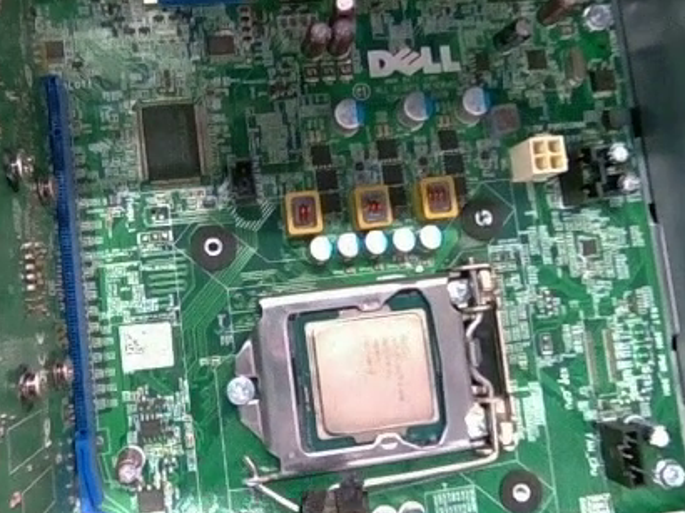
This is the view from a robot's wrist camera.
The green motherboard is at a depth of 7.0 inches.
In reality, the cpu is 1.2 inches wide.
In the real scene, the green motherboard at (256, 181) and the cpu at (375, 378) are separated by 2.4 inches, point to point.
